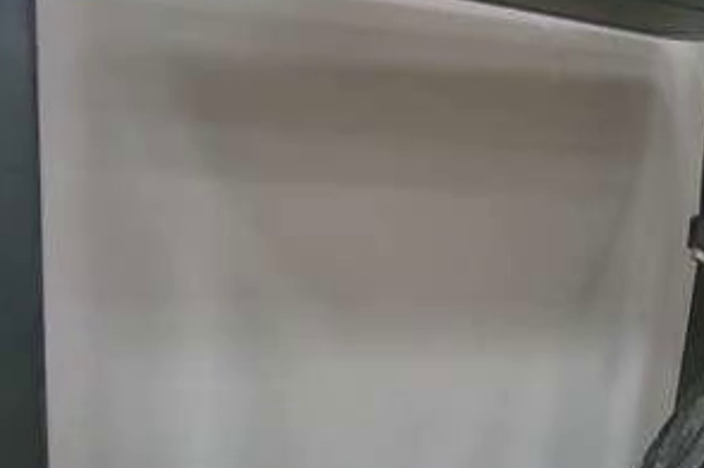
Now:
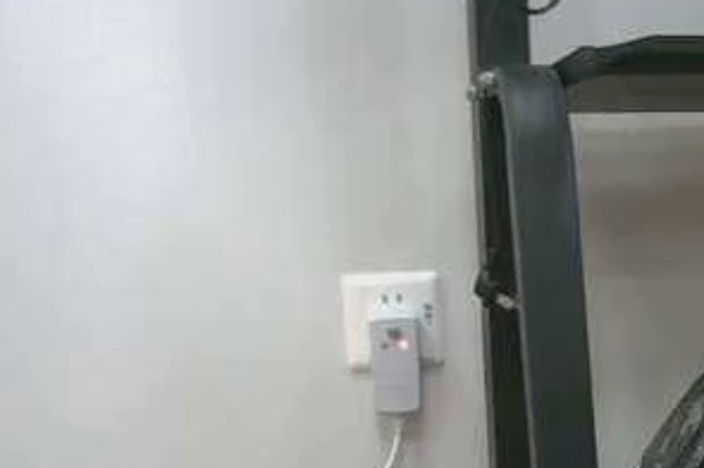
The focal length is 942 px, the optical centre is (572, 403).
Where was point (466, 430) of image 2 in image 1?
out of view
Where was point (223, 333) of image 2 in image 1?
out of view
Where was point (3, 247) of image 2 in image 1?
out of view
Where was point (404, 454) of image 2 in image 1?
out of view
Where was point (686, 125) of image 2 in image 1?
out of view
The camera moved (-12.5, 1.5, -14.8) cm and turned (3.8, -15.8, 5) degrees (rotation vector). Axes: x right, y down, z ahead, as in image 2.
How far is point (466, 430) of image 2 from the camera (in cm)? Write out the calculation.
Same point in image 1: out of view, so can't triangulate
Depth by eye ≈ 88.5 cm
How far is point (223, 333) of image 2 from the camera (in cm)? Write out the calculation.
Same point in image 1: out of view, so can't triangulate
Depth by eye ≈ 82.1 cm
